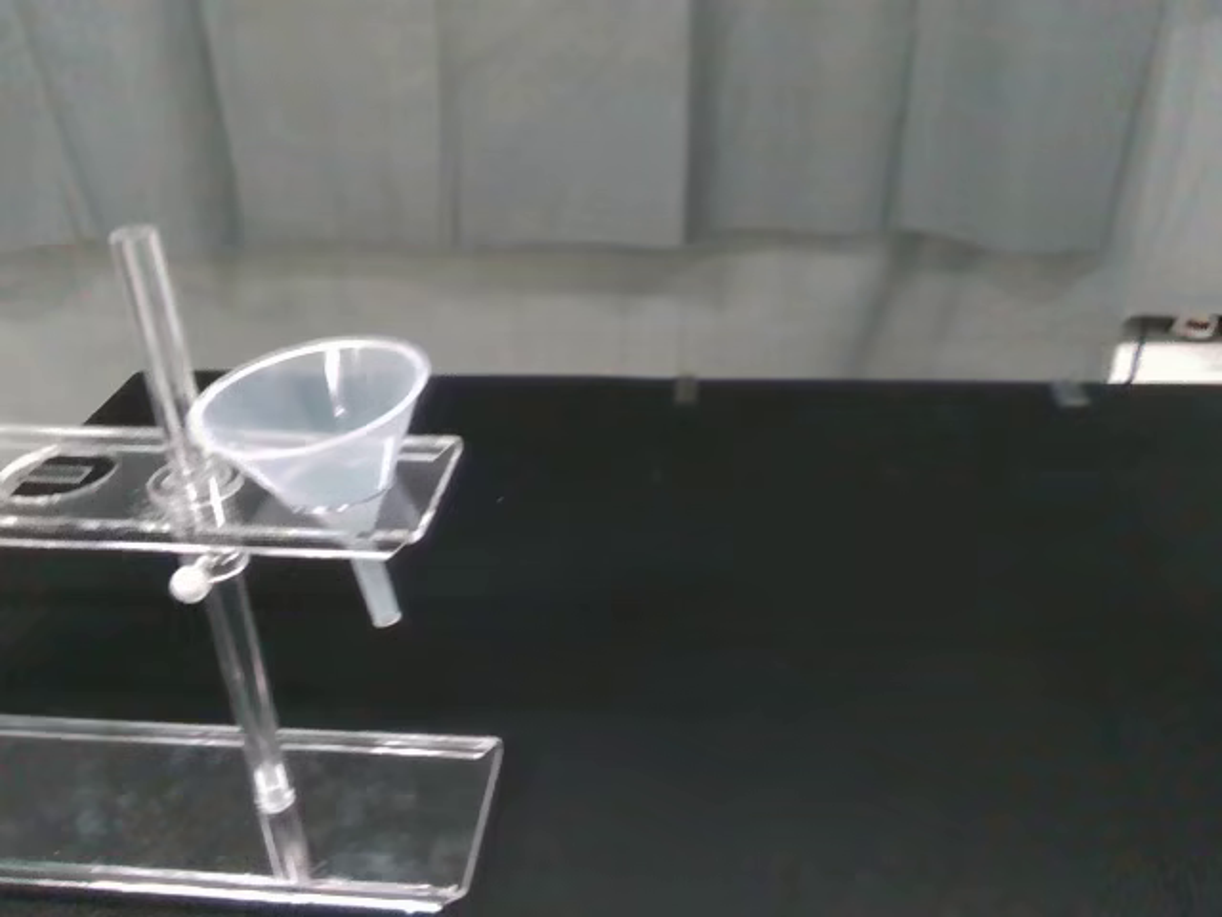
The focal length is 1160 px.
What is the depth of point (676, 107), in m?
1.172
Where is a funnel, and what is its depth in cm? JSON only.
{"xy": [319, 426], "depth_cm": 45.0}
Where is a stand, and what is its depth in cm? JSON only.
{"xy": [249, 805], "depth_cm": 55.4}
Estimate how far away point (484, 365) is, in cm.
138.7
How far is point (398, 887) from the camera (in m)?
0.507
